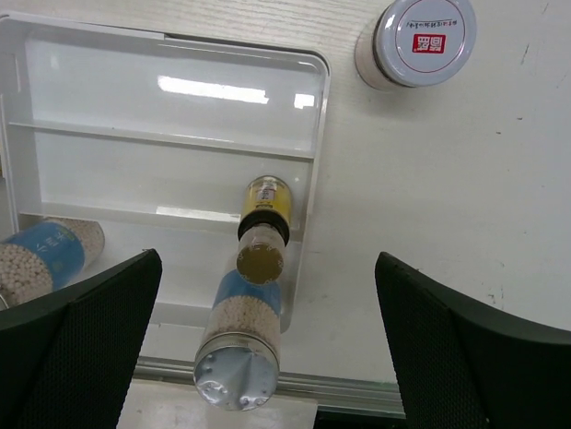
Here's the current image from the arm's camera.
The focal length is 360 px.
the spot at pixel 109,44 depth (from camera) (m): 0.31
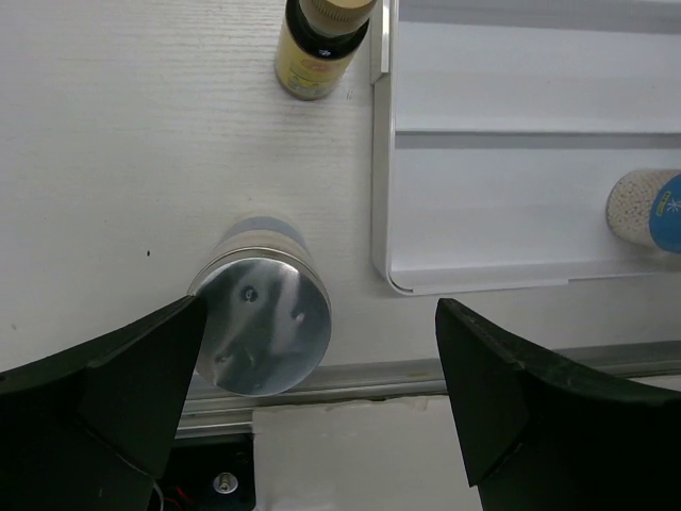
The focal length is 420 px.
the spot at pixel 614,231 depth (from camera) (m): 0.33
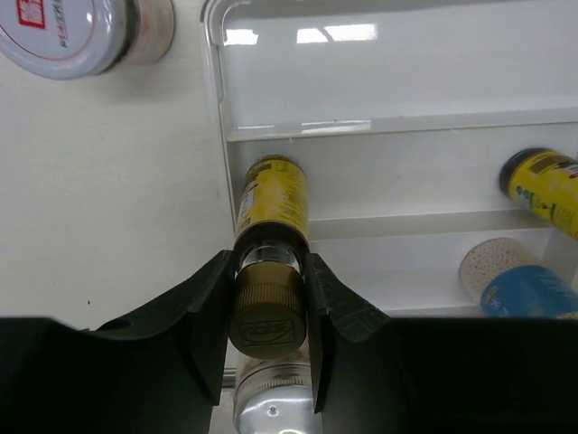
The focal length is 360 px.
the spot at pixel 527,140 depth (from camera) (m): 0.26
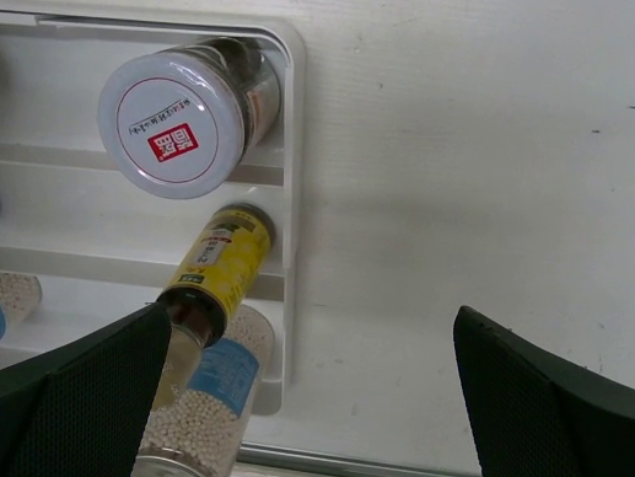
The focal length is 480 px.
the spot at pixel 351,305 depth (from camera) (m): 0.35
